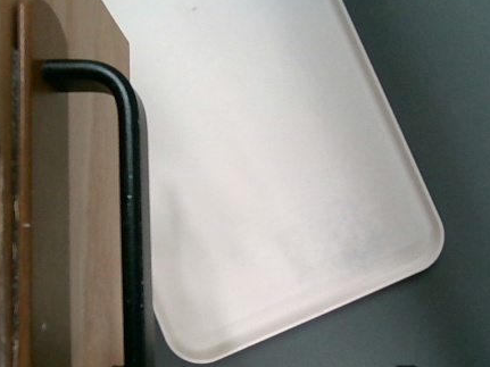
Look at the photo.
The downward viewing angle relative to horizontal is 80°.
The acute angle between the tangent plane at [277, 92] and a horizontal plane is 1°.
